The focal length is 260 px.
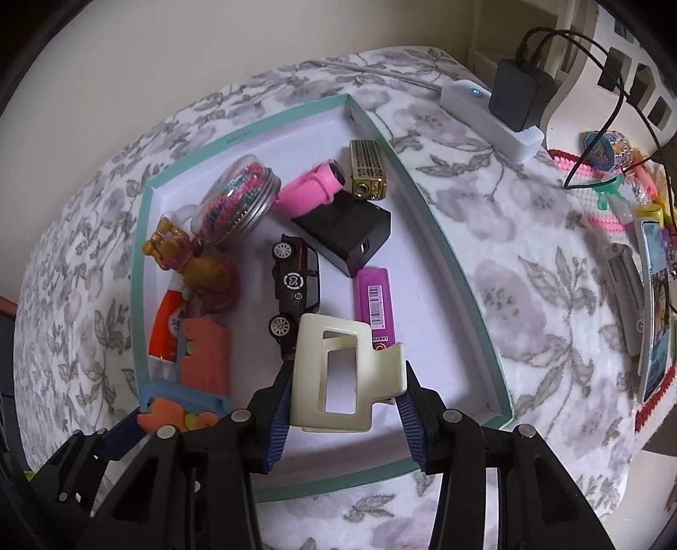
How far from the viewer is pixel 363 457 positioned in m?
0.14

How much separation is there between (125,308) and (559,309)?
0.39m

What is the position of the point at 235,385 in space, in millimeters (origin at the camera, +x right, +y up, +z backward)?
(-74, -60, -161)

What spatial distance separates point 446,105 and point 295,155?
177 millimetres

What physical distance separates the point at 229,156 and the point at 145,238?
0.387 ft

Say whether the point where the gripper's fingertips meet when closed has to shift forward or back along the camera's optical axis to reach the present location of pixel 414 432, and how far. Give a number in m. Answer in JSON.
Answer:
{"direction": "back", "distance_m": 0.051}

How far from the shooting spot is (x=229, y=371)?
164 mm

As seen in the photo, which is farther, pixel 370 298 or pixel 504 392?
pixel 370 298

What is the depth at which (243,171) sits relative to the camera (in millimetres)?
147

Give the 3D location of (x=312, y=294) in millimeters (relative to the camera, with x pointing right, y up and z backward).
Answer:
(-17, 2, -146)

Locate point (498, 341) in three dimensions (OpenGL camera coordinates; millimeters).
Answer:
(103, -29, -150)

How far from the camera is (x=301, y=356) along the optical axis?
0.11 m

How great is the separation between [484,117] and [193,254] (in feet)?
0.93

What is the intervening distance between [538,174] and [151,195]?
400 millimetres

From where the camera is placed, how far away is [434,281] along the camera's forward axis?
0.16 meters

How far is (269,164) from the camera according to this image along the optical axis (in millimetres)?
212

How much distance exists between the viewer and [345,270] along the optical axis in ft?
0.53

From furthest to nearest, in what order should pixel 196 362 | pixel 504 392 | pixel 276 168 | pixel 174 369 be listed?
pixel 276 168, pixel 174 369, pixel 196 362, pixel 504 392

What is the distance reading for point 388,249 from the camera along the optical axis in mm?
174

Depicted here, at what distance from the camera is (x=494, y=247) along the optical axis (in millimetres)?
167

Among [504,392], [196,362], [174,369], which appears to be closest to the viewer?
[504,392]

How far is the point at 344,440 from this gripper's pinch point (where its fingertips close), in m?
0.05

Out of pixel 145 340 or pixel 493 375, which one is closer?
pixel 493 375

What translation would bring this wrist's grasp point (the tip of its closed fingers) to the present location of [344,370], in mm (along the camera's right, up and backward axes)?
(-1, -8, -27)

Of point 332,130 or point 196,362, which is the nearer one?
point 196,362

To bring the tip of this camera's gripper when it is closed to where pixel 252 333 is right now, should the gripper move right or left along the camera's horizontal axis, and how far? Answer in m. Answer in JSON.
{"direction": "left", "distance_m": 0.063}

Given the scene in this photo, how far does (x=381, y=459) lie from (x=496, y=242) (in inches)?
6.72
